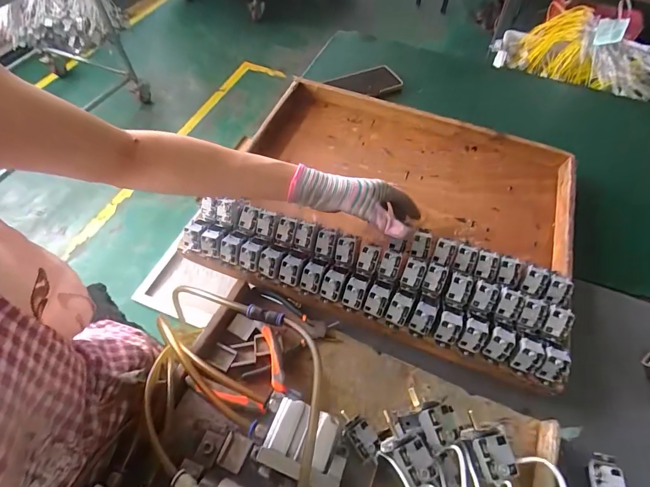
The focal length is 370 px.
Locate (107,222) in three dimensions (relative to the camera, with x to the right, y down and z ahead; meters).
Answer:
(-0.901, -0.085, 1.528)

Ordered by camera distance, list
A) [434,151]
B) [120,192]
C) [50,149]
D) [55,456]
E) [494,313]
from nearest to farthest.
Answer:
[55,456] < [50,149] < [494,313] < [434,151] < [120,192]

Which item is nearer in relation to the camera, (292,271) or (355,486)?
(355,486)

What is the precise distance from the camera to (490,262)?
456 mm

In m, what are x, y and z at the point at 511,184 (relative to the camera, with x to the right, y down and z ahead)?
(0.310, -0.098, 0.613)

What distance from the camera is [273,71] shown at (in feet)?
7.189

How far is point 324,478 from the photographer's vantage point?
0.980 ft

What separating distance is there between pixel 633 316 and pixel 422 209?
32.4cm

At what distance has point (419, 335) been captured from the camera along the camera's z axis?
433mm

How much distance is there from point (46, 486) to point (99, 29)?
6.493ft

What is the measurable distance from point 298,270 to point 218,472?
0.729ft

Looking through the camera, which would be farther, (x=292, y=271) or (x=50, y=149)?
(x=292, y=271)

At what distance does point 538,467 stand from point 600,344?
0.278 metres

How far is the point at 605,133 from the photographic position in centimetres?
78.8

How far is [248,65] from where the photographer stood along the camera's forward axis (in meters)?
2.212

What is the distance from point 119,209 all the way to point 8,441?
1.527m

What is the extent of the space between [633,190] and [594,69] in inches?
44.63

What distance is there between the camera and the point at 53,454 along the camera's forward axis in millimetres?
274

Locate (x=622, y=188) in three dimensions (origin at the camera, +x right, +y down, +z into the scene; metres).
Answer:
(0.653, -0.121, 0.811)

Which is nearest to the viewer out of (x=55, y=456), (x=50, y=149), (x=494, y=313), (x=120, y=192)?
(x=55, y=456)

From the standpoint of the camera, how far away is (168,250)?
1.447 meters

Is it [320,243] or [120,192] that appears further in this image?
[120,192]

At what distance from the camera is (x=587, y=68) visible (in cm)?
162.9
